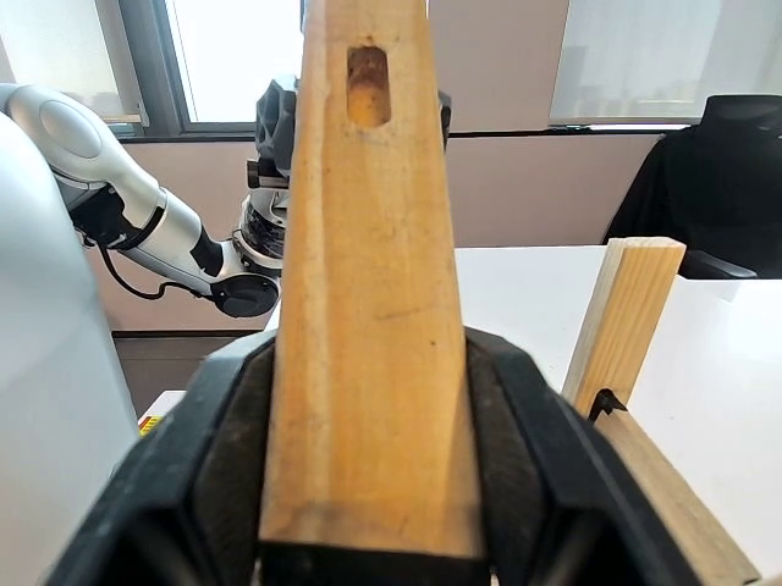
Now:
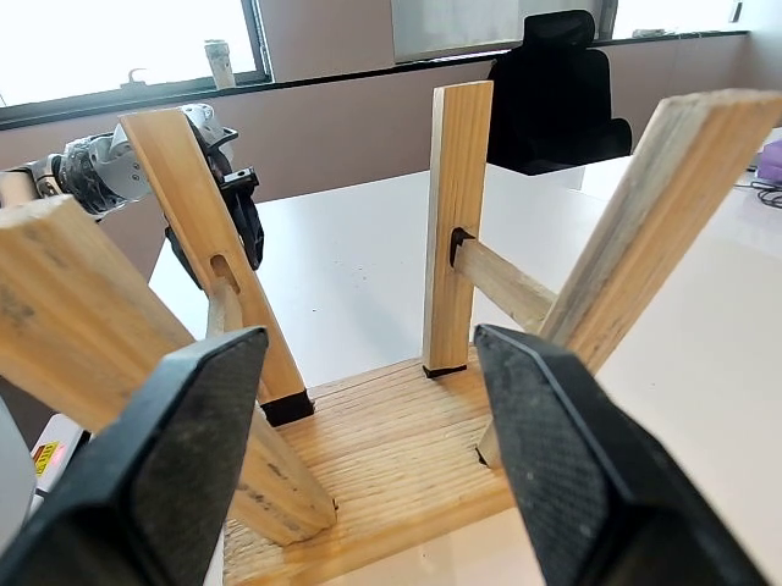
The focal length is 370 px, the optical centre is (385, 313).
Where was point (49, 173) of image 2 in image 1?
[228, 224]
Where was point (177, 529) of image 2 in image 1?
on the gripper
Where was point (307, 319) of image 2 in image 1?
hidden
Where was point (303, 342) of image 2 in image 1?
hidden
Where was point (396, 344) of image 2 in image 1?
hidden
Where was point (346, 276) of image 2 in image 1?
hidden
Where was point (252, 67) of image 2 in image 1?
hidden
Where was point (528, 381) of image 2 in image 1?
on the gripper
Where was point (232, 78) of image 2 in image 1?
hidden
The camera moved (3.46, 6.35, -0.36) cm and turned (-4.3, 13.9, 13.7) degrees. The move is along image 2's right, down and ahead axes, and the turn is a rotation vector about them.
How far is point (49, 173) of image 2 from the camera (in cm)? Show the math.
In image 1: (228, 224)
Lens distortion: small
Without the rotation = (228, 224) rotated by (4.3, -13.9, -13.7) degrees = (79, 237)
Shift in y = 237 - 173 = 64 px
Pixels from centre = 237 - 313 = -76 px
Depth = (focal length * move down - pixels from centre * move ahead) / shift = (370 * 6.35 - (-76) * (-0.36)) / 64 = (2349.5 - 27.36) / 64 = 2322.14 / 64 = 36.3 cm
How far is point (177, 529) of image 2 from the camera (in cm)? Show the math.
In image 1: it moves with the camera, so can't triangulate
Estimated depth ~ 6.3 cm
